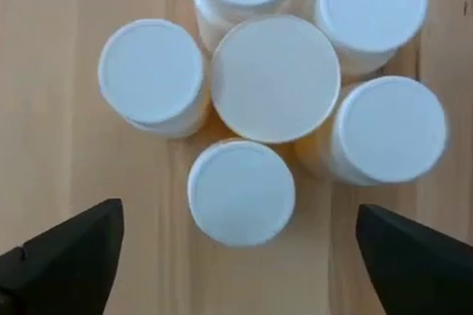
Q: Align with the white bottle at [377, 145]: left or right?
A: right
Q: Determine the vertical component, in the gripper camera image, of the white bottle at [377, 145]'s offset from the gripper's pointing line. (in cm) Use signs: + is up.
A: +1.6
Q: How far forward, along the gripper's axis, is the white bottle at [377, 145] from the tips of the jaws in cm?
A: 2.1
